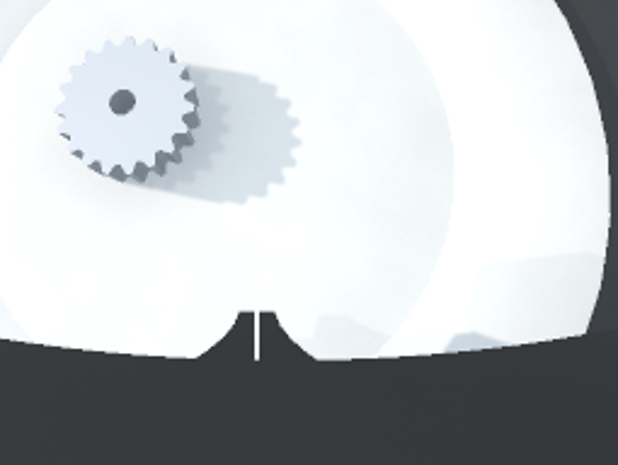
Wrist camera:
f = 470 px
[request] Farther one, the gear @ 136,129 or the plate @ 318,134?
A. the plate
B. the gear
[reply] A
[request] Farther one, the point at 609,3 or the point at 500,182?
A. the point at 500,182
B. the point at 609,3
[reply] B
[request] What depth would a depth sensor at the camera report for the point at 86,23?
A. 5.8 centimeters
B. 12.6 centimeters
[reply] B
[request] So how far away from us is the point at 449,23 in this picture?
A. 22.0 centimeters
B. 8.8 centimeters
C. 34.9 centimeters
D. 13.9 centimeters
[reply] D
[request] Can you tell how far the point at 265,30 is from the camera?
A. 94.8 centimeters
B. 13.4 centimeters
C. 25.8 centimeters
D. 49.4 centimeters
[reply] B
[request] distance camera the point at 265,49
A. 7.3 centimeters
B. 24.5 centimeters
C. 13.4 centimeters
[reply] C
